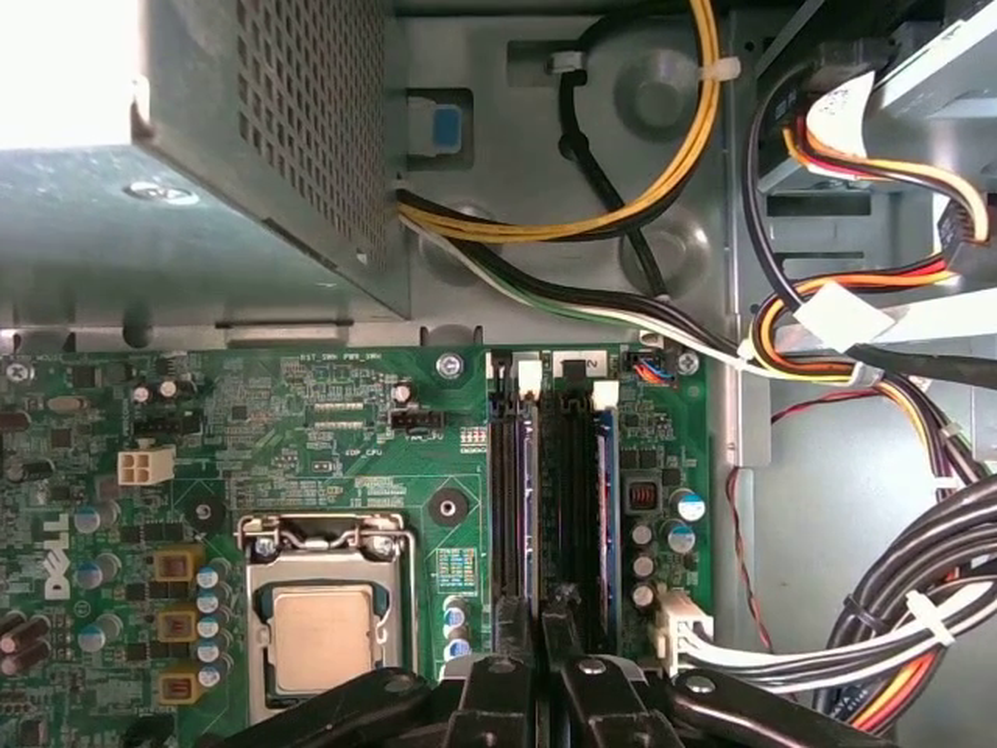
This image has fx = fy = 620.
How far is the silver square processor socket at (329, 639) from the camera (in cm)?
18.3
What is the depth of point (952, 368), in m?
0.125
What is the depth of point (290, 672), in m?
0.183
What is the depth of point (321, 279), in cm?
11.6
